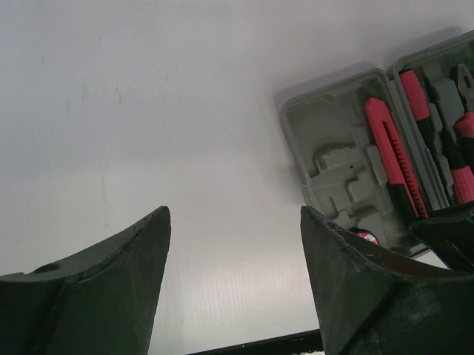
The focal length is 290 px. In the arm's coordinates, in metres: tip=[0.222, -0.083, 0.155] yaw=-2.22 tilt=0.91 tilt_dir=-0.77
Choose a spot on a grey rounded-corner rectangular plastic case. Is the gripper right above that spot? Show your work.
Grey rounded-corner rectangular plastic case: pixel (328, 133)
Spot straight below the gripper: (216, 200)
Gap right in the image ≈ 0.119 m
Gap up in the image ≈ 0.069 m
Image right, in the arm's axes = (cos(yaw), sin(yaw)) = (cos(-2.22), sin(-2.22)) = (-0.605, -0.797)
Image up, in the arm's axes = (-sin(yaw), cos(yaw)) = (0.797, -0.605)
Move = gap right · image right + gap up · image up = 0.119 · (-0.605, -0.797) + 0.069 · (0.797, -0.605) = (-0.017, -0.137) m
New position = tip + move = (0.222, -0.083) + (-0.017, -0.137) = (0.205, -0.220) m
Distance to move = √((-0.017)² + (-0.137)²) = 0.138 m
Lined up (within 0.02 m)? 0.138 ≥ 0.02, so no
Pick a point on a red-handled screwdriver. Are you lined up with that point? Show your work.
Red-handled screwdriver: pixel (463, 177)
Spot straight below the gripper: (216, 200)
Gap right in the image ≈ 0.265 m
Gap up in the image ≈ 0.019 m
Image right, in the arm's axes = (cos(yaw), sin(yaw)) = (cos(-2.22), sin(-2.22)) = (-0.605, -0.797)
Image up, in the arm's axes = (-sin(yaw), cos(yaw)) = (0.797, -0.605)
Move = gap right · image right + gap up · image up = 0.265 · (-0.605, -0.797) + 0.019 · (0.797, -0.605) = (-0.145, -0.223) m
New position = tip + move = (0.222, -0.083) + (-0.145, -0.223) = (0.077, -0.306) m
Distance to move = √((-0.145)² + (-0.223)²) = 0.266 m
Lined up (within 0.02 m)? 0.266 ≥ 0.02, so no
